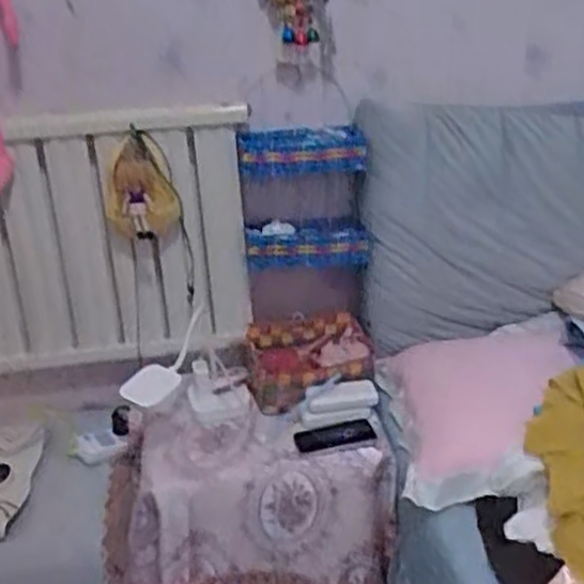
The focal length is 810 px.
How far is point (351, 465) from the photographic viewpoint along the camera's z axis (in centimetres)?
142.1

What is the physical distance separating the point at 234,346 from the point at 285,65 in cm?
55.7

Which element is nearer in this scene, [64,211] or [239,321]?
[64,211]

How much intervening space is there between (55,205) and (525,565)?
0.94 m

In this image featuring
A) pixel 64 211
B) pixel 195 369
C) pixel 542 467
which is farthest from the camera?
pixel 195 369

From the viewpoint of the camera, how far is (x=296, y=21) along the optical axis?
121.0 cm

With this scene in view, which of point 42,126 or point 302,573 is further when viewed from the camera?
point 302,573

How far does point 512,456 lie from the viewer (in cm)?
130.0

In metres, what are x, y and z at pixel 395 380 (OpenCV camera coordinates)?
(0.204, 0.174, 1.592)

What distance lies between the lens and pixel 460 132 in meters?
1.42

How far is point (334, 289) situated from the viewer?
61.18 inches

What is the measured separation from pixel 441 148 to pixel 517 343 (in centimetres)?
47.5

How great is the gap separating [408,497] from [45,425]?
70.2 cm

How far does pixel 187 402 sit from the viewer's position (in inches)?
60.18

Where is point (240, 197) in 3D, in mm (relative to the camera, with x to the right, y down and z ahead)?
(-92, -168, 1437)

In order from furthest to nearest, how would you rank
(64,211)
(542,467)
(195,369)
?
1. (195,369)
2. (64,211)
3. (542,467)

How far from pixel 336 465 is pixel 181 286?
423mm

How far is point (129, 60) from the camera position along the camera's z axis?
125.1 cm

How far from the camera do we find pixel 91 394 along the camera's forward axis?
1565 mm

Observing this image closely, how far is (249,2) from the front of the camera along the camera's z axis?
121.7 cm

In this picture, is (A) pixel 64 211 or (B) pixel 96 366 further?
(B) pixel 96 366

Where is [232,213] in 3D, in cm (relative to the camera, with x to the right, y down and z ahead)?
(-10.6, -14.1, 144.8)

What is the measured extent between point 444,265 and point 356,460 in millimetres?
424
